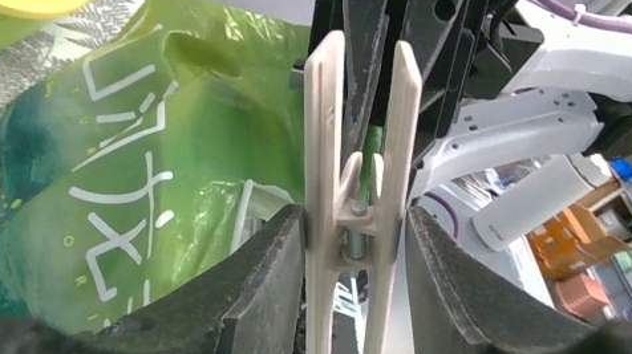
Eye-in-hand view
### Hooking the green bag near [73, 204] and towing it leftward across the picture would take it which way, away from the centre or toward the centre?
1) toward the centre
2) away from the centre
2

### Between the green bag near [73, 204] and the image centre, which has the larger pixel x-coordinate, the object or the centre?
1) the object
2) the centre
2

